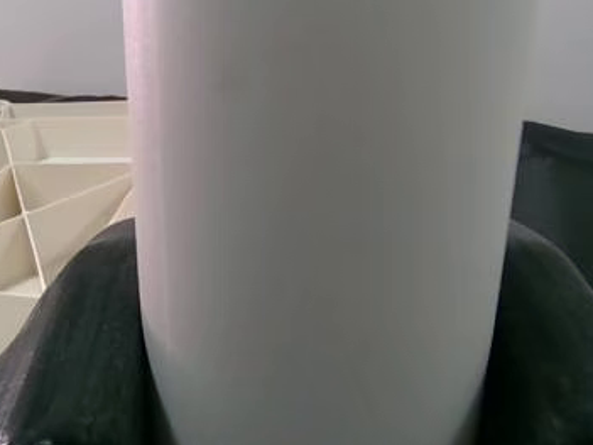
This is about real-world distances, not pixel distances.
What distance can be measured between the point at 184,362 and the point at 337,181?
21mm

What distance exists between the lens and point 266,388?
0.193 ft

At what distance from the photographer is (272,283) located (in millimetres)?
56

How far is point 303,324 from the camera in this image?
0.187ft

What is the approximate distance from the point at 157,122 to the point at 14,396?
0.085 feet

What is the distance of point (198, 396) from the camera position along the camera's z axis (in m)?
0.061

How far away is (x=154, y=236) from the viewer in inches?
2.34

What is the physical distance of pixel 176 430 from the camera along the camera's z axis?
64 millimetres

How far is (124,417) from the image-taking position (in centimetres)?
5.9

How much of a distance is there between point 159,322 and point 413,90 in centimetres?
3.0

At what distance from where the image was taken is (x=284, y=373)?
0.190ft

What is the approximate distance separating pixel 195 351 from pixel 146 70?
0.025 m

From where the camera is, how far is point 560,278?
2.71 inches

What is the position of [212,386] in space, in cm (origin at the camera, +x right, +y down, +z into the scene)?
(-0.7, 1.4, 6.0)

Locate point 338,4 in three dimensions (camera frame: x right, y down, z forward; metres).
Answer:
(0.003, -0.017, 0.052)

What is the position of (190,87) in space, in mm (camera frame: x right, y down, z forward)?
(-9, -11, 55)
